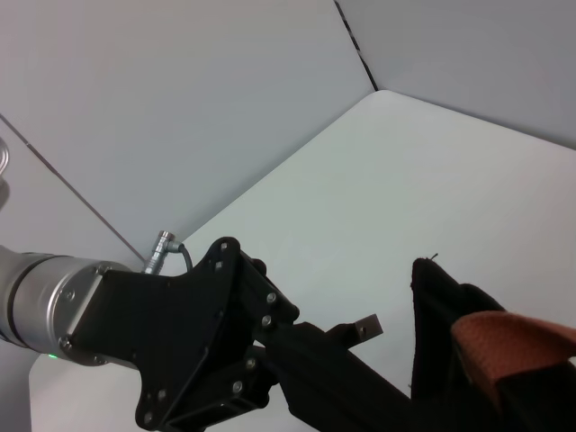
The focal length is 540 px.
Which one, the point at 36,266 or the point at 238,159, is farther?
the point at 238,159

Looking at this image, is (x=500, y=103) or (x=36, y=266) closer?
(x=36, y=266)

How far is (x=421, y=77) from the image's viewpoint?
674 millimetres

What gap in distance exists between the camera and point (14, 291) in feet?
0.990

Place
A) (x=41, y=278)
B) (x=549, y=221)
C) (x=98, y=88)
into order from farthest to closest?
(x=98, y=88) → (x=549, y=221) → (x=41, y=278)

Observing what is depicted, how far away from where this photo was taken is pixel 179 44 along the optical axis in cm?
66.3

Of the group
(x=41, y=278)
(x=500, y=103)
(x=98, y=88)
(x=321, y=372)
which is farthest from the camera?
(x=98, y=88)

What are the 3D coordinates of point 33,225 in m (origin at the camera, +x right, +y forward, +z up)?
(-0.315, 0.666, -0.010)

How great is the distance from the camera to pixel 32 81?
608 millimetres

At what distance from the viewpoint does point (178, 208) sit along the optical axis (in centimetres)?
74.2

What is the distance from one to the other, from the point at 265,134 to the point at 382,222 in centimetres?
27.0

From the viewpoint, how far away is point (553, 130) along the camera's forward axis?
52.1cm

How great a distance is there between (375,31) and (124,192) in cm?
38.0

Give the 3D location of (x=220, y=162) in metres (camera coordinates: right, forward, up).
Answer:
(-0.102, 0.745, 0.074)

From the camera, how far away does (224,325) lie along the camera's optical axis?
227 millimetres

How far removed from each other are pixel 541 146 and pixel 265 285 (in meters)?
0.396

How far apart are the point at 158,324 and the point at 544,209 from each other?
0.357 meters

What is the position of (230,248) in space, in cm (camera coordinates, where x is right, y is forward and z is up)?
(-2.9, 24.8, -1.5)

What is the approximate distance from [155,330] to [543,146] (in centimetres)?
42.5

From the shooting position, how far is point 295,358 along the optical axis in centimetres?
18.9

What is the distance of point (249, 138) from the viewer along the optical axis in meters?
0.751

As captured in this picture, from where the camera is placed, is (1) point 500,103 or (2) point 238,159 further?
(2) point 238,159

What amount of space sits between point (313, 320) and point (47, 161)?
1.233 ft
